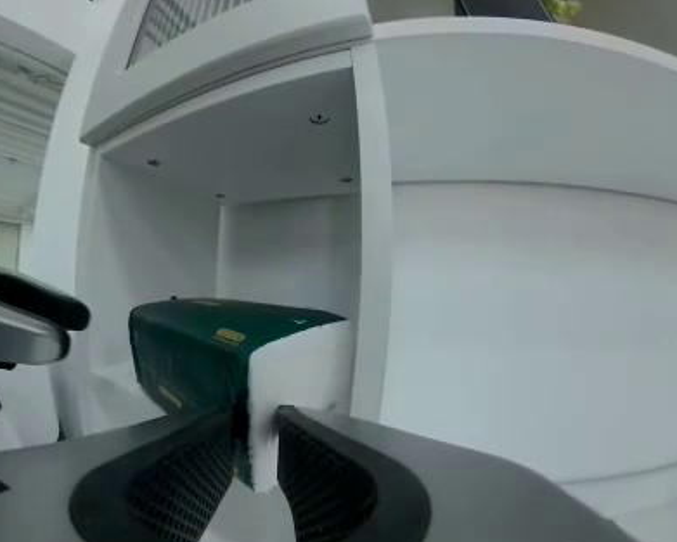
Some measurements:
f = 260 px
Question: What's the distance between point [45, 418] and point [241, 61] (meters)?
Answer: 0.846 meters

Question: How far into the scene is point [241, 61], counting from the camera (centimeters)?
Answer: 14.2 centimeters

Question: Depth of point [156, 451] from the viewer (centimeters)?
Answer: 5.2 centimeters

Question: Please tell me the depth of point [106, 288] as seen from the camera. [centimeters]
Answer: 20.3 centimeters

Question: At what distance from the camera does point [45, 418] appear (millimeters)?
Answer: 331 millimeters

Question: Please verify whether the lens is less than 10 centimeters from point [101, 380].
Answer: no

